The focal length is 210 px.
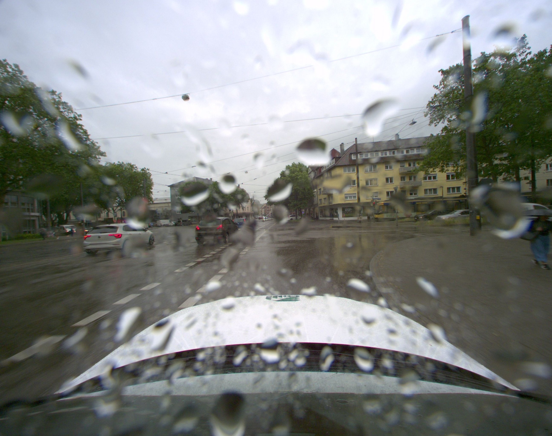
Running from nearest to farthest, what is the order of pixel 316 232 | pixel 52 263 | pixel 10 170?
pixel 52 263 → pixel 316 232 → pixel 10 170

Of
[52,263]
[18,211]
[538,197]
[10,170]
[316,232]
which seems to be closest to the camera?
[52,263]

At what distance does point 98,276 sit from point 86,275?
428 millimetres

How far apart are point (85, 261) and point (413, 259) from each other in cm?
1290

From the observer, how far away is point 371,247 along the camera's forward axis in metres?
9.49

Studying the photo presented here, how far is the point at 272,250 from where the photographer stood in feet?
30.9

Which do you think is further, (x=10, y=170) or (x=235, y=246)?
(x=10, y=170)

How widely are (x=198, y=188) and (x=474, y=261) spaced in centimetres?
6345

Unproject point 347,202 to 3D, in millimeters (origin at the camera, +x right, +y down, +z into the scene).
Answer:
(14069, -2904, 42670)

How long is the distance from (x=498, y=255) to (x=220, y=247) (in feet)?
36.1

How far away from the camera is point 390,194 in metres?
41.3

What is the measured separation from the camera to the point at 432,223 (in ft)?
66.0

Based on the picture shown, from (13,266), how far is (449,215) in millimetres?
31491

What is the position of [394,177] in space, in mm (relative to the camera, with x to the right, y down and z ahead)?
(22833, -7736, 41089)

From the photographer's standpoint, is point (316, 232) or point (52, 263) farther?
point (316, 232)

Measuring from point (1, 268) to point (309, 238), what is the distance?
43.5 feet

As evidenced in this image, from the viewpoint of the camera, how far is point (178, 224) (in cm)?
6691

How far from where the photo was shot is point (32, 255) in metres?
10.9

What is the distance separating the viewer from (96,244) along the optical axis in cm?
919

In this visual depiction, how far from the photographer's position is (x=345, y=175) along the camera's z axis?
42616 mm

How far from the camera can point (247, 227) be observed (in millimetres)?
20596

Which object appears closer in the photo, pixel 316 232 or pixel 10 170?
pixel 316 232

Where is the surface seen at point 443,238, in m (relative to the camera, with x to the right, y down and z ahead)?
(8.63, 1.15, 10.87)
